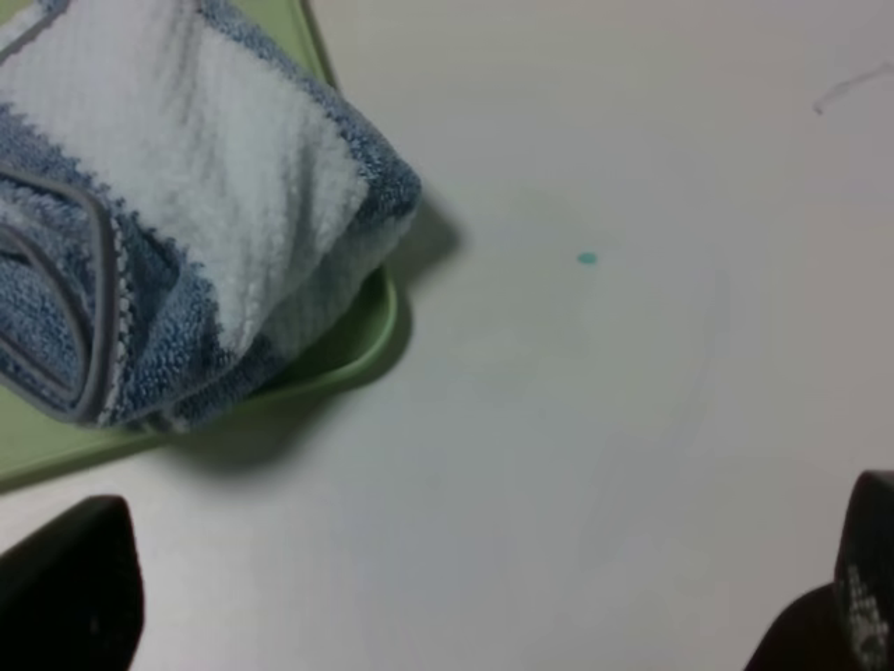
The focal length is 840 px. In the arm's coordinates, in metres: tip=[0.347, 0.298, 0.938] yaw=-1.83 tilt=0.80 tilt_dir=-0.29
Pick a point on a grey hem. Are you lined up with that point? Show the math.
Grey hem: at (102, 301)
Going straight down, the gripper lands at: (443, 641)
Error right in the image ≈ -0.113 m
Error up in the image ≈ 0.101 m
Image right, in the arm's axes = (cos(yaw), sin(yaw)) = (cos(-1.83), sin(-1.83)) = (-0.256, -0.967)
Image up, in the arm's axes = (-sin(yaw), cos(yaw)) = (0.967, -0.256)
Move = error right × image right + error up × image up = -0.113 × (-0.256, -0.967) + 0.101 × (0.967, -0.256) = (0.127, 0.083) m
Target = tip + move = (0.347, 0.298) + (0.127, 0.083) = (0.474, 0.381) m
Length of the move = √(0.127² + 0.083²) = 0.152 m
Lined up (within 0.02 m)? 0.152 ≥ 0.02, so no
